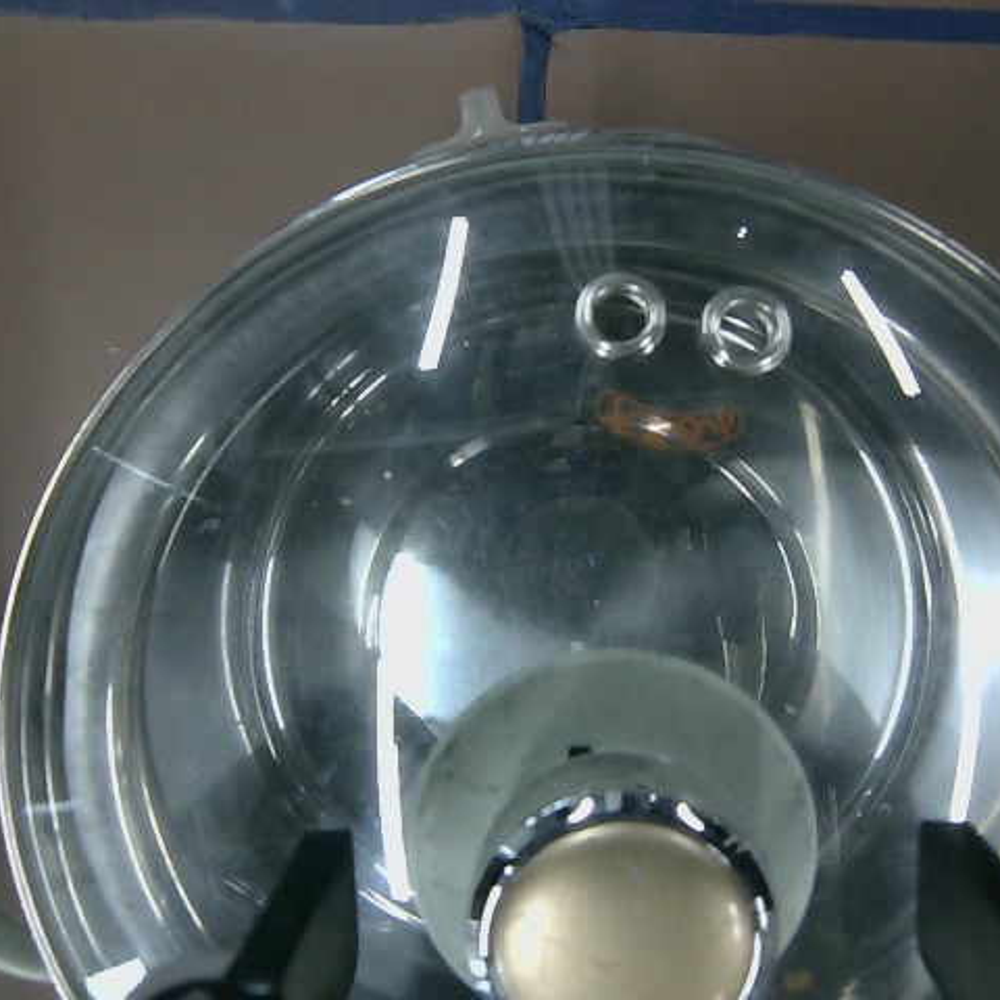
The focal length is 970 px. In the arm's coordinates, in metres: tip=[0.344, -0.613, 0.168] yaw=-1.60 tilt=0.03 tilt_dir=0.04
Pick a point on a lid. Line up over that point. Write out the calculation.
Lid: at (403, 526)
Going straight down, the gripper lands at: (629, 848)
Error right in the picture ≈ -0.057 m
Error up in the picture ≈ 0.041 m
Picture right, in the arm's axes = (cos(yaw), sin(yaw)) = (cos(-1.60), sin(-1.60)) = (-0.029, -1.000)
Picture up, in the arm's axes = (-sin(yaw), cos(yaw)) = (1.000, -0.029)
Move = error right × picture right + error up × picture up = -0.057 × (-0.029, -1.000) + 0.041 × (1.000, -0.029) = (0.043, 0.056) m
Goal = tip + move = (0.344, -0.613) + (0.043, 0.056) = (0.387, -0.557) m
Length of the move = √(0.043² + 0.056²) = 0.071 m
Lined up already (within 0.02 m)? 0.071 ≥ 0.02, so no
